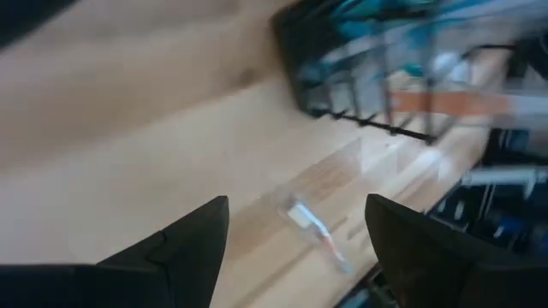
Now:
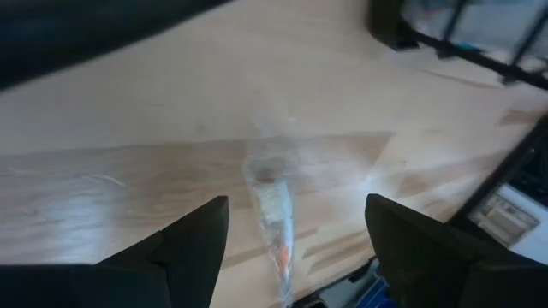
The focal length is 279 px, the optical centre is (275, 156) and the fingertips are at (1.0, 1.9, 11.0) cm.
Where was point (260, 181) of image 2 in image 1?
[286, 209]
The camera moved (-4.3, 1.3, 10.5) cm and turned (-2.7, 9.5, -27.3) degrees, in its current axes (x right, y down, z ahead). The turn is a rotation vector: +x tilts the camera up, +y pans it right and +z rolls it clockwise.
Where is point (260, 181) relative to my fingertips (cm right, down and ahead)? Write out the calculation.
Same point in image 1: (286, 209)
Lens distortion: small
Corrected for the turn = (286, 209) rotated by (2.7, -9.5, 27.3) degrees = (219, 185)
Disparity in x = 219 - 260 = -41 px
Pixels from centre = 219 - 275 = -56 px
Depth = (focal length * move right - pixels from centre * move ahead) / disparity = (279 * (-4.3) - (-56) * 10.5) / (-41) = (-1199.7 - (-588)) / (-41) = -611.7 / (-41) = 14.9 cm
Right of the camera = (x - centre x) * depth / focal length = (260 - 275) * 14.9 / 279 = -0.8 cm
Down from the camera = (y - centre y) * depth / focal length = (181 - 156) * 14.9 / 279 = 1.3 cm
Offset = (right, down, depth) - fingertips = (-0.8, 1.3, 14.9) - (1.0, 1.9, 11.0) = (-1.8, -0.6, 3.9) cm
Is that point where the fingertips would close? no
